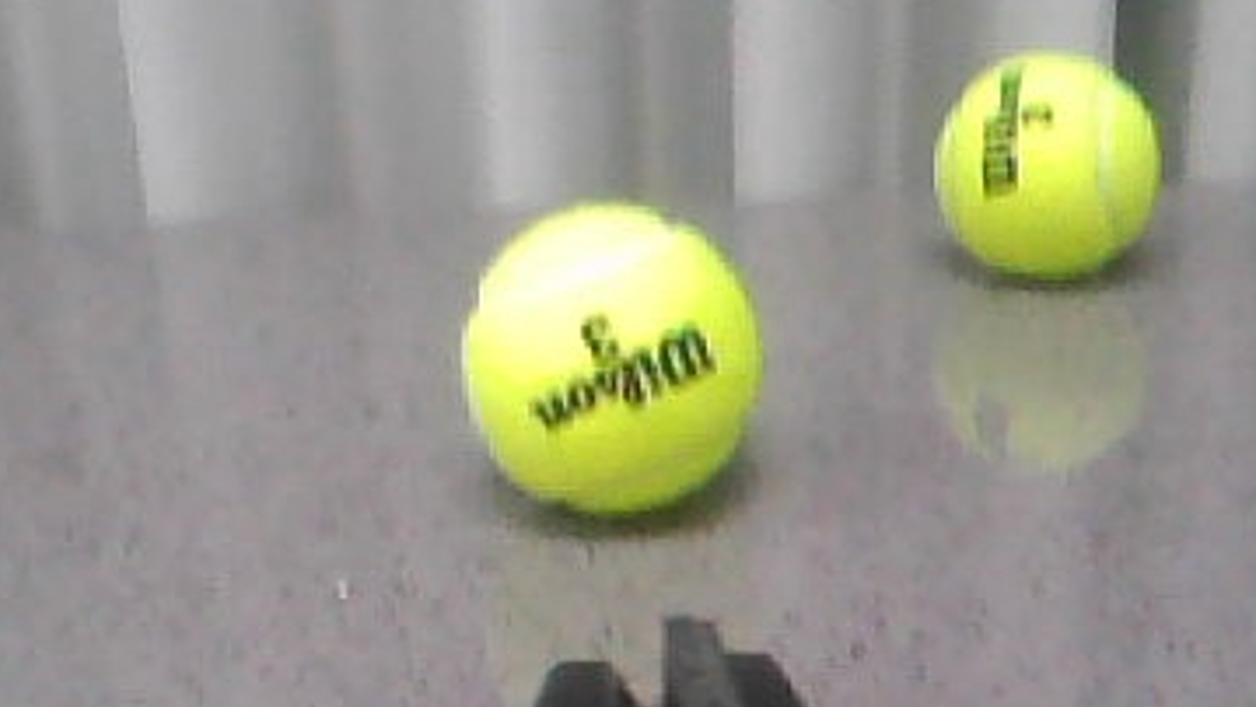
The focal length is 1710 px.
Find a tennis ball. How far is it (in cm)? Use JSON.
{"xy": [607, 334], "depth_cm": 37.0}
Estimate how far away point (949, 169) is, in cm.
54.6
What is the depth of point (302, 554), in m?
0.390
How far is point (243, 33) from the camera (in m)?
0.659
